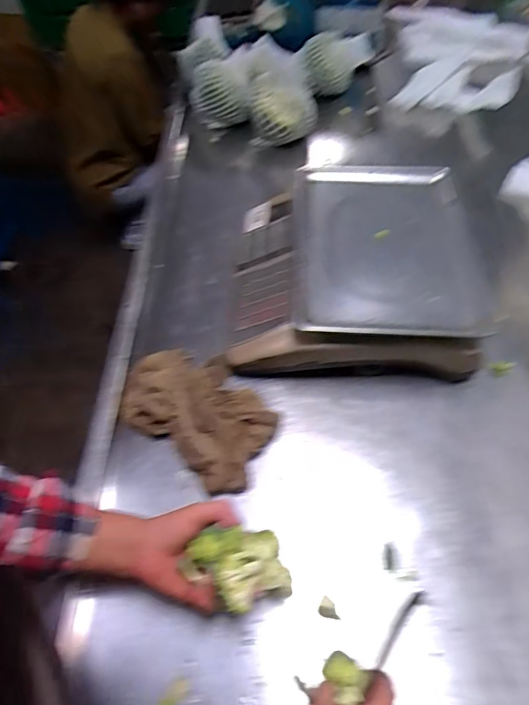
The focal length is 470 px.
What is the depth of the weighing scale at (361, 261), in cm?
71.7
